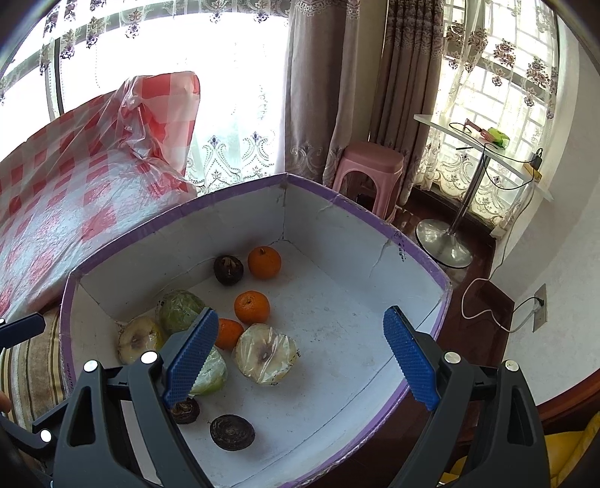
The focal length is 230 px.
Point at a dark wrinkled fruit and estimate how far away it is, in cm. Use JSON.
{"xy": [228, 268], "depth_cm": 28.7}
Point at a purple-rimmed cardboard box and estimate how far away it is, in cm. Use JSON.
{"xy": [348, 266], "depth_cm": 28.9}
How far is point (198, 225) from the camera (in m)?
0.257
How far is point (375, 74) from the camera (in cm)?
98.5
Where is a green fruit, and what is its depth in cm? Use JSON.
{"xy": [180, 307], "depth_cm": 22.9}
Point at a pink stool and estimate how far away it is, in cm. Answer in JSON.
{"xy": [378, 161], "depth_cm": 94.1}
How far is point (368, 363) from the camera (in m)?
0.233
